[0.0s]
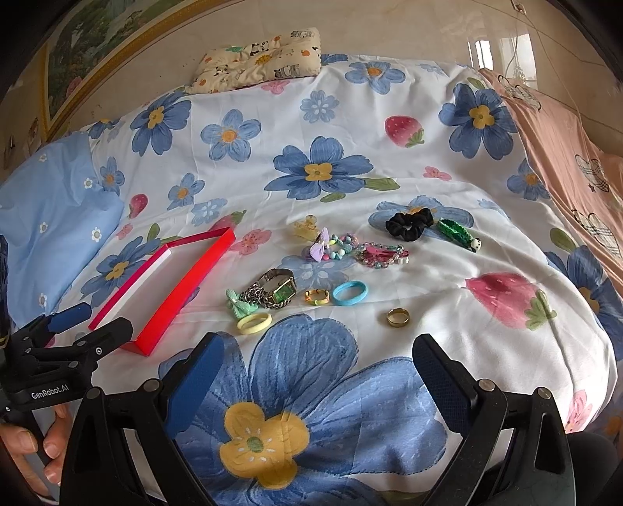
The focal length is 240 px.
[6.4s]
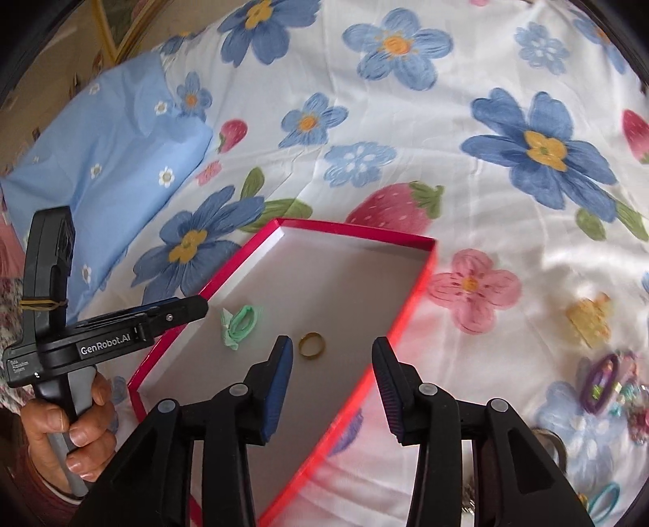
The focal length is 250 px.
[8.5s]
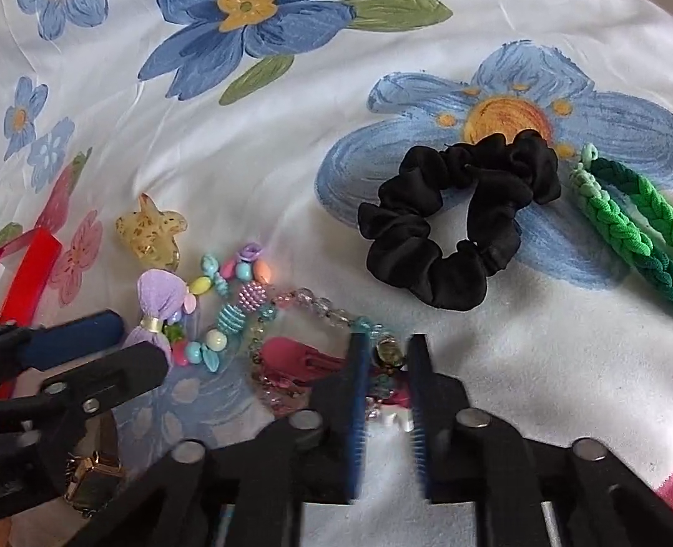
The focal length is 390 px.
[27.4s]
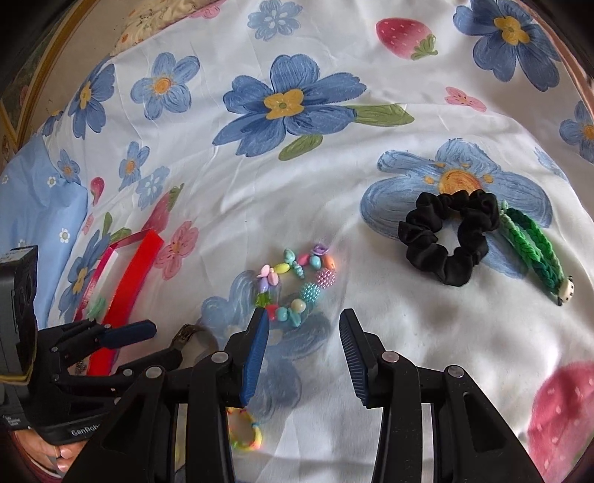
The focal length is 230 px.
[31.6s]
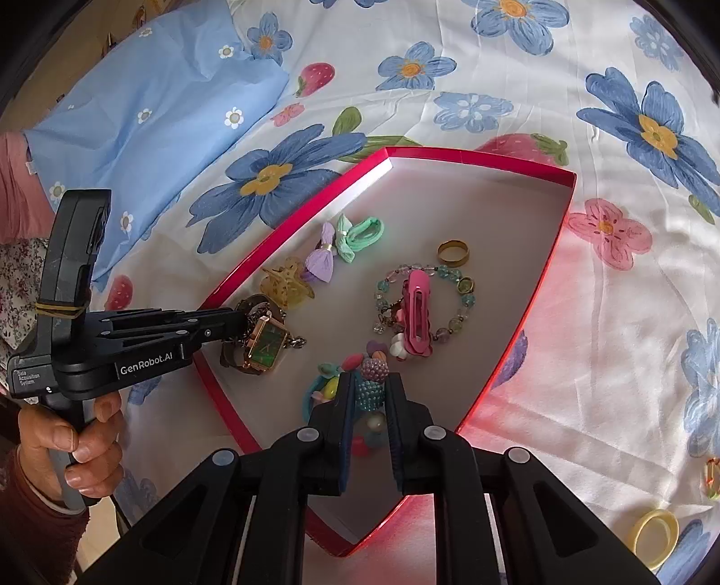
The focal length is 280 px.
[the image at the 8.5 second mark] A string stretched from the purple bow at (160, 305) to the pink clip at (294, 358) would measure 0.067 m.
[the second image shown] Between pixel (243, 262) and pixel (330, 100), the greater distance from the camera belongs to pixel (330, 100).
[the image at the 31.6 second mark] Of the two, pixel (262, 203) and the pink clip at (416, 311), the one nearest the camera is the pink clip at (416, 311).
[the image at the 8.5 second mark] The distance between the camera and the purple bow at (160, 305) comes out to 0.157 m.
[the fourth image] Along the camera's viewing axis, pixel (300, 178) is 0.223 m out.
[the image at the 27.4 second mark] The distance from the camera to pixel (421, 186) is 0.164 m.
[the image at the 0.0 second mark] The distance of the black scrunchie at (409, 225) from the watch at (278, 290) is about 0.217 m.
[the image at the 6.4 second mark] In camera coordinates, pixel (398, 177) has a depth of 0.308 m.
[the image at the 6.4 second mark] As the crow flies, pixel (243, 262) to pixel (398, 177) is 0.231 m.
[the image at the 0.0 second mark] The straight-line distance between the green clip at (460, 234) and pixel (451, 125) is 0.468 m.
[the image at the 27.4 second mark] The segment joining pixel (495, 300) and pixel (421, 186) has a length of 0.107 m.
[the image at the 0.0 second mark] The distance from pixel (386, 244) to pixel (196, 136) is 0.643 m.
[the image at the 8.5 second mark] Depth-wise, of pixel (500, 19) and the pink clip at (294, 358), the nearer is the pink clip at (294, 358).
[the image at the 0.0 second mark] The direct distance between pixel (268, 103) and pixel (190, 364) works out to 0.715 m.
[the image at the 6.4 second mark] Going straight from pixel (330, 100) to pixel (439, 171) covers 0.266 m.
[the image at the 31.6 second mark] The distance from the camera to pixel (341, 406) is 0.090 m.
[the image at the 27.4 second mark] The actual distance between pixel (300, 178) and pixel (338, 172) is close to 0.038 m.
